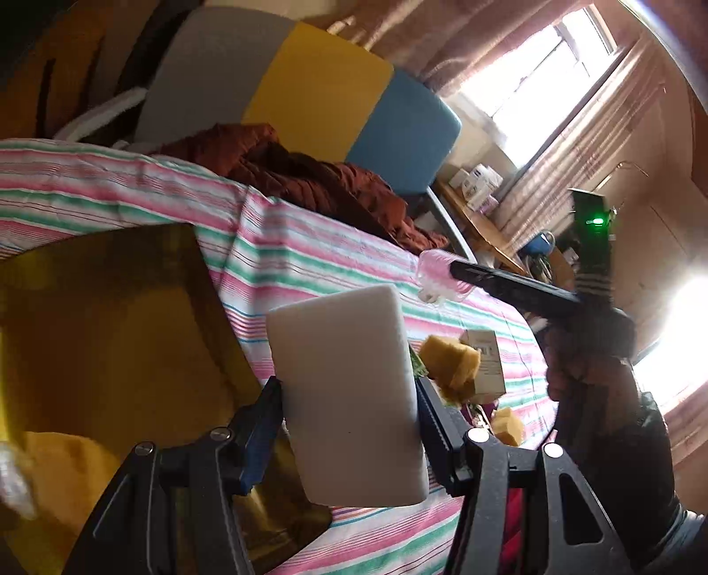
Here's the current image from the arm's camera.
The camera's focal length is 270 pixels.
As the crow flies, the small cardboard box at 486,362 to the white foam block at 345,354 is 301 millimeters.
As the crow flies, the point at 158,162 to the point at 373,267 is 398 millimeters.
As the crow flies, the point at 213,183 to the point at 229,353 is 290 millimeters.
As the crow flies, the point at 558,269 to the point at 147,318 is 2510 millimeters.
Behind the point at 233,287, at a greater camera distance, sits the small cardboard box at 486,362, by 58 millimeters.
